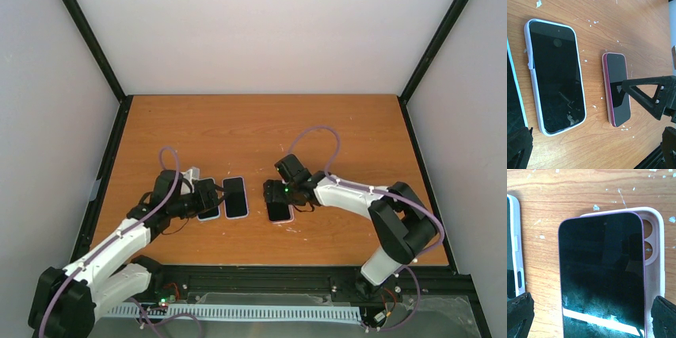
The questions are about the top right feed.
Operator: What's the depth of the white-cased phone at (x=555, y=77) in this frame? Use a full sentence.
Robot: The camera sees the white-cased phone at (x=555, y=77) at a depth of 188 mm.
Operator: Which sits closer to the camera, the spot at pixel (x=635, y=27) or the spot at pixel (x=584, y=104), in this frame? Use a full sentence.
Robot: Comparing the spot at pixel (x=635, y=27) with the spot at pixel (x=584, y=104), the nearer to the camera is the spot at pixel (x=584, y=104).
Operator: Let me check the distance from the white-cased phone at (x=555, y=77) to the spot at pixel (x=596, y=65). Use a full sentence.
Robot: The segment joining the white-cased phone at (x=555, y=77) and the spot at pixel (x=596, y=65) has a length of 101 mm.
Operator: Give me the depth of the spot at pixel (x=569, y=59). Use a full sentence.
Robot: The estimated depth of the spot at pixel (x=569, y=59) from the camera is 206 mm.
Operator: So is the spot at pixel (x=596, y=65) further from the camera than 130 mm, would you say? Answer yes or no.
Robot: Yes
